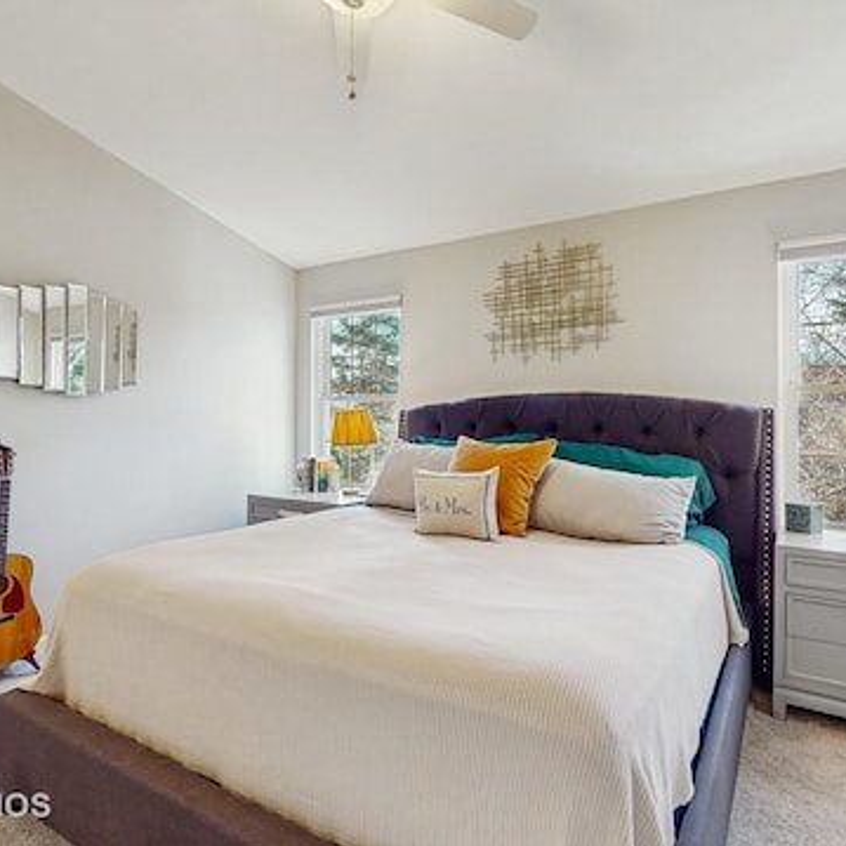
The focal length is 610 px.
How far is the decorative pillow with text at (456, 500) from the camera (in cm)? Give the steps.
Edges: (414, 504), (496, 504)
Real size ≈ 31.0 cm
Size in pixels = 496 - 414 = 82 px
Depth = focal length * real size / size in pixels = 610 * 31.0 / 82 = 230.6 cm
